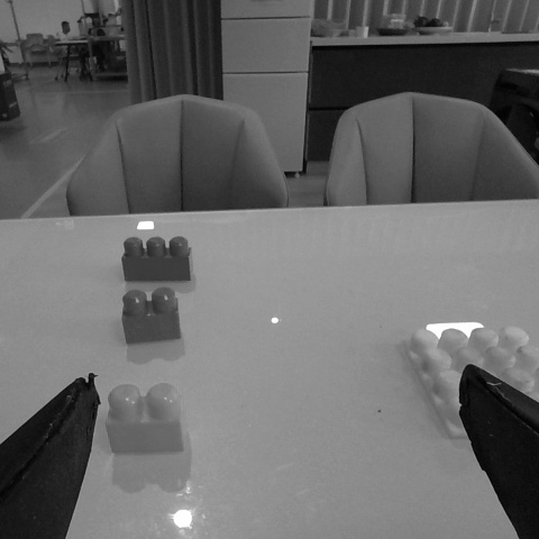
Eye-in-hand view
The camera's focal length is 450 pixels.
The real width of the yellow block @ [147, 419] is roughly 6.5 centimeters.
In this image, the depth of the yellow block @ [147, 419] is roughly 36.8 centimeters.
